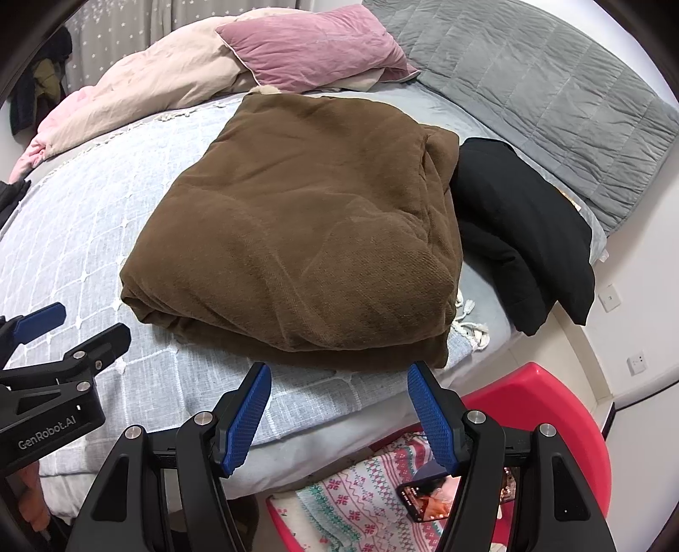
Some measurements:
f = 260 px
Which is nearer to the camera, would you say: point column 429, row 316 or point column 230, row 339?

Point column 429, row 316.

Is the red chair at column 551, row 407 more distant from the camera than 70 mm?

Yes.

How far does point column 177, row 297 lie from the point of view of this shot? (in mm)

149 mm.

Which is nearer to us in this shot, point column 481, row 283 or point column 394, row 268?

Point column 394, row 268.

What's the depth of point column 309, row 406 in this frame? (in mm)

190 mm.

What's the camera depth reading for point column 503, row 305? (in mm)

280 mm.

